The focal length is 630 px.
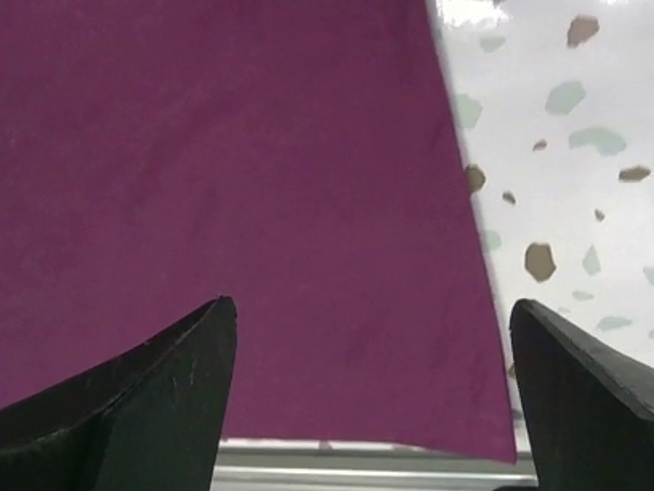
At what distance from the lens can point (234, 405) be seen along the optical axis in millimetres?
368

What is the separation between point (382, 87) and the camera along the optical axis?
221mm

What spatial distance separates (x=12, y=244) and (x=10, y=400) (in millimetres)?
150

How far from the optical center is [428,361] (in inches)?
11.97

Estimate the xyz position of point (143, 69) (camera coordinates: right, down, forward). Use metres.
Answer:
(-0.069, -0.066, 0.242)

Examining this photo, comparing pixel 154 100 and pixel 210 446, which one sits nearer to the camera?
pixel 210 446

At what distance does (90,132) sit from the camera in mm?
268

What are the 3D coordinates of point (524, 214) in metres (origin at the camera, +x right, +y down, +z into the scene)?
(0.077, -0.012, 0.240)

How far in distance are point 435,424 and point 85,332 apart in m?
0.20

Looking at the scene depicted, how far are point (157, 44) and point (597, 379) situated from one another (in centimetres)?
19.9

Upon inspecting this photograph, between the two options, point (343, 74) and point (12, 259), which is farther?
point (12, 259)

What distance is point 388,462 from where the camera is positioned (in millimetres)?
372

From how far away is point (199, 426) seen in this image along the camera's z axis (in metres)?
0.12

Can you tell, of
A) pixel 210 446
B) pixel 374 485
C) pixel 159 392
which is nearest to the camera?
pixel 159 392

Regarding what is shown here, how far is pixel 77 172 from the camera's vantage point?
0.28 m

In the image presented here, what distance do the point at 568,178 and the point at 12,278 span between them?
28.3cm

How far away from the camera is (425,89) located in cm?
21.7

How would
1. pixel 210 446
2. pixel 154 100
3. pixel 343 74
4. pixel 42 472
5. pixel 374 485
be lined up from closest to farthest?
pixel 42 472
pixel 210 446
pixel 343 74
pixel 154 100
pixel 374 485

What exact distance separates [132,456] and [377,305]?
20.8cm

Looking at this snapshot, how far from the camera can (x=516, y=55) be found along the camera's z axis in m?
0.20

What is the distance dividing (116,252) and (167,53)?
0.375 feet

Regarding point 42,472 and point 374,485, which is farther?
point 374,485

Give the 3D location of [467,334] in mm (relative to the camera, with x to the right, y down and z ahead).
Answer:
(65, 41, 286)
